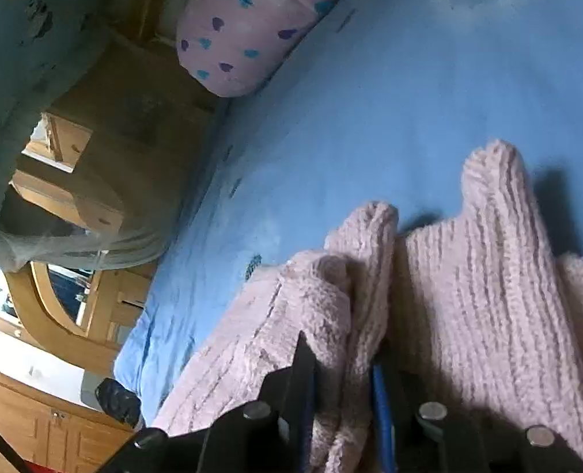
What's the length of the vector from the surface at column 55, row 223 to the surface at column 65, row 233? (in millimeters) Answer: 69 mm.
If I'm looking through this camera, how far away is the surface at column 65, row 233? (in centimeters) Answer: 119.5 cm.
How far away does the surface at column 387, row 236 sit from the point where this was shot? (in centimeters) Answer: 12.9 cm.
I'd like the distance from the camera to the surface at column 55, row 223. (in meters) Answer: 1.196 m.
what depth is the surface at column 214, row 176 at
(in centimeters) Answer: 105.5 cm.
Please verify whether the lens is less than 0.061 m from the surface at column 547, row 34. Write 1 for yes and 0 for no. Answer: 0
